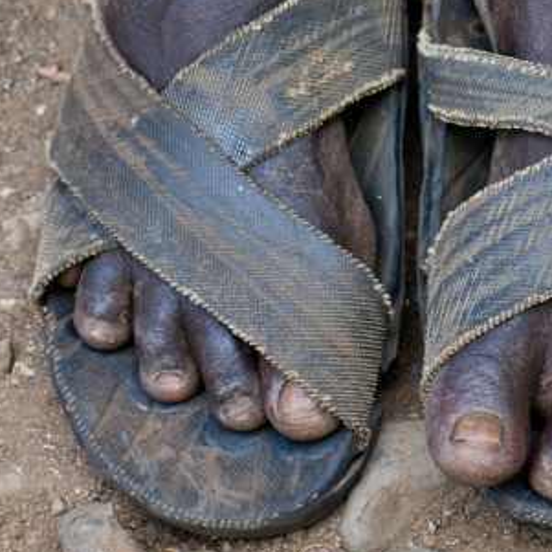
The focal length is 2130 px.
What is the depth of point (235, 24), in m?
0.65
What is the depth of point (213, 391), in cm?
60.8
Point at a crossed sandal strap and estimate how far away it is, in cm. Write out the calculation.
Pixel: (211, 195)
Edges: (215, 48), (362, 437)
Size in pixels = √((362 - 215)² + (437 - 48)²) = 416 px
Real size ≈ 12.1 cm
Distance = focal length × real size / size in pixels = 2130 × 12.1 / 416 = 62.0 cm
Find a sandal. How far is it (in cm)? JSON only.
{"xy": [239, 224], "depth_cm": 61.0}
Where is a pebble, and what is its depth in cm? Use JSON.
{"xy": [391, 490], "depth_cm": 60.3}
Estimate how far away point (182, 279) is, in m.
0.61
